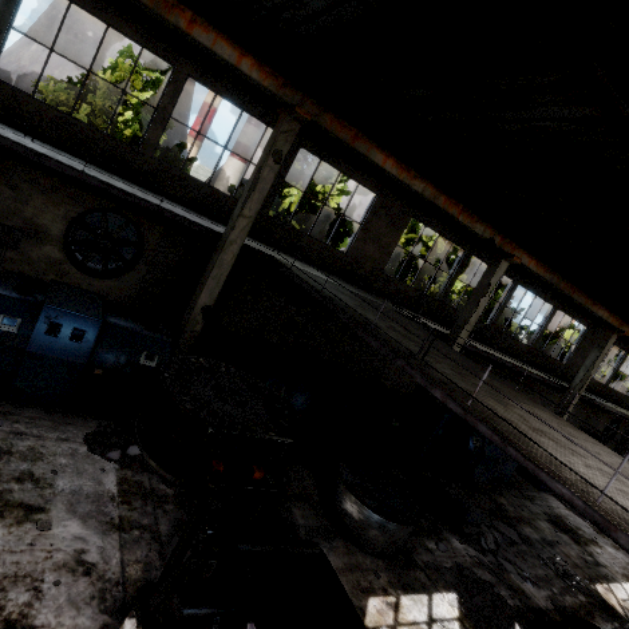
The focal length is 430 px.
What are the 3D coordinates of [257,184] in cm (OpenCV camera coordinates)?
(-148, -345, 1089)

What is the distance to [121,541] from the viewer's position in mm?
6416

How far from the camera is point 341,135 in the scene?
11371mm

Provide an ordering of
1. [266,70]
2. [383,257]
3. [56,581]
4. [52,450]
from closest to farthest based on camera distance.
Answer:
1. [56,581]
2. [52,450]
3. [266,70]
4. [383,257]

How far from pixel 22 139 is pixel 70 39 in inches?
2724

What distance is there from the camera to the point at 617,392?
31.0 meters

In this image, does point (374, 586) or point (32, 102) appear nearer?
point (374, 586)

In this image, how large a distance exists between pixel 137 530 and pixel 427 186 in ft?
38.3

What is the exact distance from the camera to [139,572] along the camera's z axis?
20.1 feet

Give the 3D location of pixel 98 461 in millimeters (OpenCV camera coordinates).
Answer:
(-3774, 2509, 7592)

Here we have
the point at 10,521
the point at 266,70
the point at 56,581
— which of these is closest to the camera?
the point at 56,581

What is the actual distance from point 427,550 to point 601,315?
15990 millimetres

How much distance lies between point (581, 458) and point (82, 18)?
80.9m

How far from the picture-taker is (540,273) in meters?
17.4

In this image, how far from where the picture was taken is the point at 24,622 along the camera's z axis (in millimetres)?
4902

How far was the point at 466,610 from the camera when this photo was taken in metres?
8.96

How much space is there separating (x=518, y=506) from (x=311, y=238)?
11881 mm

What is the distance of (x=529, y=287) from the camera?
22.2 metres

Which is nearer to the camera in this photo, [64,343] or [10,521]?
[10,521]

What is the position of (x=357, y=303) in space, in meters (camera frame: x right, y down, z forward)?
(1.18, -0.38, 11.67)

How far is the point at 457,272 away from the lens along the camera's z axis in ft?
64.2

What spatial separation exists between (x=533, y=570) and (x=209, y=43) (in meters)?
15.3

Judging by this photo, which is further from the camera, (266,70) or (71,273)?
(71,273)
